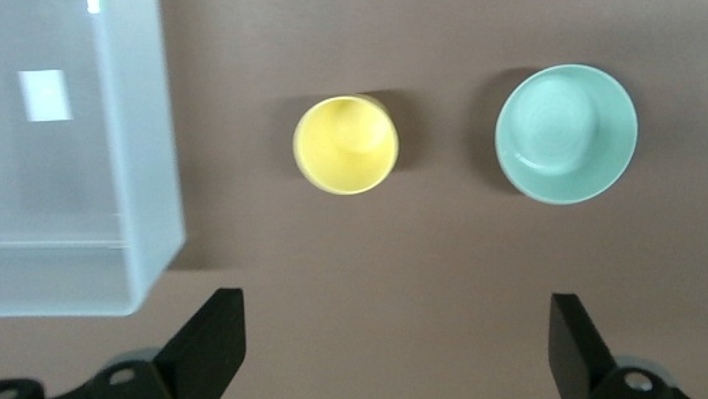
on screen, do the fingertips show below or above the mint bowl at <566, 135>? In the camera image, the fingertips are below the mint bowl at <566, 135>.
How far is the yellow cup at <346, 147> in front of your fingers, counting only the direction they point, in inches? About 12.3 inches along the axis.
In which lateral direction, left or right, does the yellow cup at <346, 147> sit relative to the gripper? Going by the photo, left.
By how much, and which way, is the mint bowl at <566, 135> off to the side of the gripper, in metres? Probably 0.136 metres to the right.
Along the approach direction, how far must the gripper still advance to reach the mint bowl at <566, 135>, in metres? The mint bowl at <566, 135> is 0.321 metres ahead.
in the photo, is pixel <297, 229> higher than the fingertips Yes.
